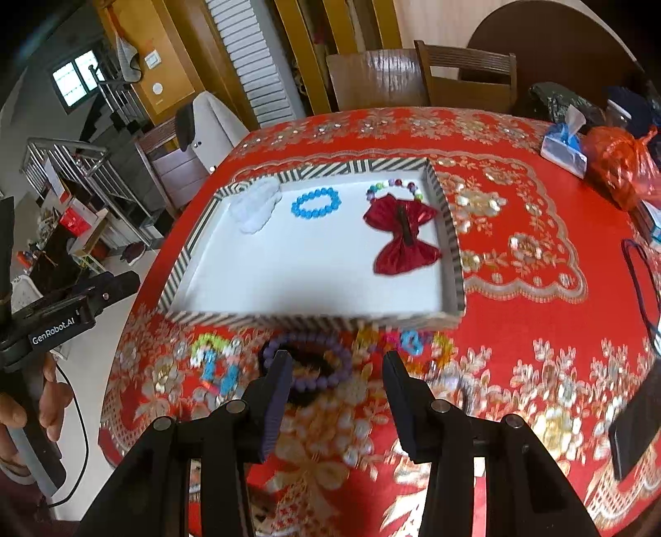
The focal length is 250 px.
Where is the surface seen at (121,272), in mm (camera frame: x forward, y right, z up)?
(1792, -2009, 203)

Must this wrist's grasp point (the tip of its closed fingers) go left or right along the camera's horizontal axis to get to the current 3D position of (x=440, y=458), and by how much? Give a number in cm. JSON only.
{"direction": "right", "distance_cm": 2.8}

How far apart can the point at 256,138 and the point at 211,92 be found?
62.5 cm

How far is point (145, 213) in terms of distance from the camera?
176.6 cm

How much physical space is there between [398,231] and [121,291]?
261mm

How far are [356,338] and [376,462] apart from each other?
0.11m

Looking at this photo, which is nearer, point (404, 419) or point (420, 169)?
point (404, 419)

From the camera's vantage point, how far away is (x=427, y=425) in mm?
71

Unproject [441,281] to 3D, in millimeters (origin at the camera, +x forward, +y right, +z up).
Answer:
(230, 104, 11)

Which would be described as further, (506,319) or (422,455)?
(506,319)

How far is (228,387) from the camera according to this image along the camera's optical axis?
8.78 inches

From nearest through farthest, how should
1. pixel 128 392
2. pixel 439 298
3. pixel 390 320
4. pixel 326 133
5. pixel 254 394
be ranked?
pixel 254 394
pixel 390 320
pixel 439 298
pixel 128 392
pixel 326 133

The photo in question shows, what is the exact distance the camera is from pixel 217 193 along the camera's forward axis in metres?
0.36

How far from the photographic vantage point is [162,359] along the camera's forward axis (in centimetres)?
26.0

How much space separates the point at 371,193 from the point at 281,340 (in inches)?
8.30

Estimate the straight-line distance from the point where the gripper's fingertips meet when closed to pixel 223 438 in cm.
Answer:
7.6

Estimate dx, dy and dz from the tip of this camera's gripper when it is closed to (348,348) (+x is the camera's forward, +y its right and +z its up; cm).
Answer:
(9.1, 1.3, -1.1)

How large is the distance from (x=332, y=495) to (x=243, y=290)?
0.759ft

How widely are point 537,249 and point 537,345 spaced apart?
120mm

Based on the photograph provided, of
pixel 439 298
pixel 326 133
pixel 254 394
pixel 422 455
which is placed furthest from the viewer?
pixel 326 133

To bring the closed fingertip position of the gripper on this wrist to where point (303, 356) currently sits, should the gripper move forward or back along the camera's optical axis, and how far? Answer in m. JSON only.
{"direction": "forward", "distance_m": 0.090}

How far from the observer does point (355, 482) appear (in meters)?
0.16

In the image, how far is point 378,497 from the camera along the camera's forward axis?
0.15 m

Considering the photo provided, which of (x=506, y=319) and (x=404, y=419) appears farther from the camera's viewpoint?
(x=506, y=319)

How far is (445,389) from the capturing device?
18.3 cm

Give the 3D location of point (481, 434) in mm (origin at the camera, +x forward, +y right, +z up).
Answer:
(65, 49, -47)

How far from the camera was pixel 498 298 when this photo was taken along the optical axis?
21.0cm
